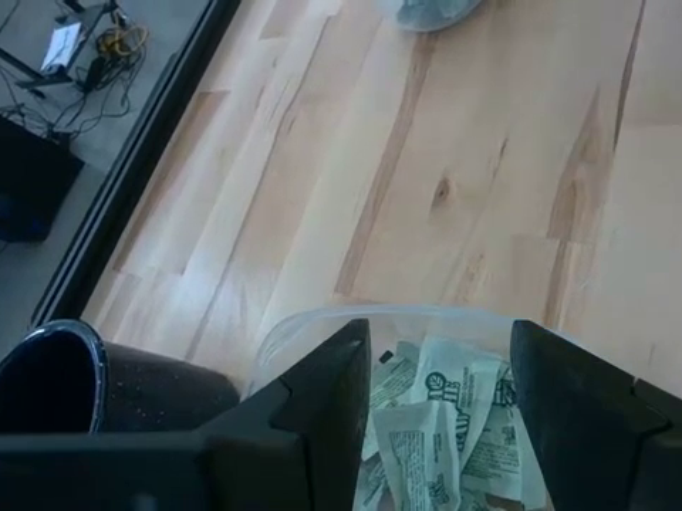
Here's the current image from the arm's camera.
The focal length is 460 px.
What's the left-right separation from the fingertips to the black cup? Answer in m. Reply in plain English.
Probably 0.175 metres left.
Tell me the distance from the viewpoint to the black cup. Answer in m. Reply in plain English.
Somewhere near 0.231 metres.
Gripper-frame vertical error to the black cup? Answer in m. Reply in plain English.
0.082 metres down.
